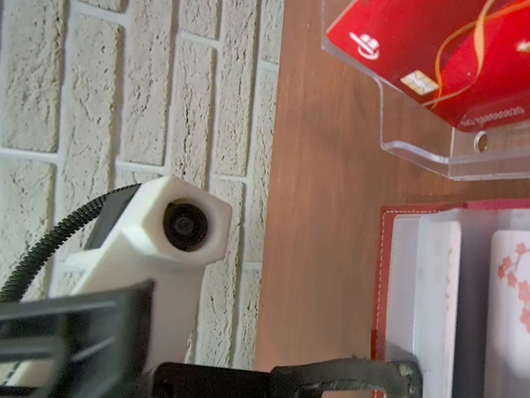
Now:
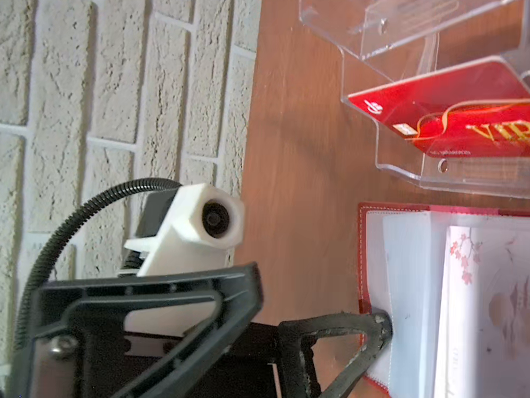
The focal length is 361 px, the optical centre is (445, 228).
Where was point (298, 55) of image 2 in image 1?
[314, 51]
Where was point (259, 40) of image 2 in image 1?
[282, 48]
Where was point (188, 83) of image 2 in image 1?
[215, 101]
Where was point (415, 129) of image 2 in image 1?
[434, 79]
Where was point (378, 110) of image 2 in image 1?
[374, 50]
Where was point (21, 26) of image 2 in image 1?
[51, 54]
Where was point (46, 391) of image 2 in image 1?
out of view
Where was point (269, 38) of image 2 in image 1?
[289, 42]
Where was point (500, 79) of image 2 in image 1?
out of view
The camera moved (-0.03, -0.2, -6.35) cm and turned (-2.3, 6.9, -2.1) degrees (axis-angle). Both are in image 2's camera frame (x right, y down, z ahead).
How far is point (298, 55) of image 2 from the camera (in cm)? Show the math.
Same point in image 1: (314, 51)
Lens distortion: small, but non-square pixels can throw off triangulation
Estimated depth: about 35.6 cm
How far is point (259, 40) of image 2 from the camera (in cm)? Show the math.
Same point in image 1: (282, 48)
Lens distortion: small, but non-square pixels can throw off triangulation
Estimated depth: about 45.8 cm
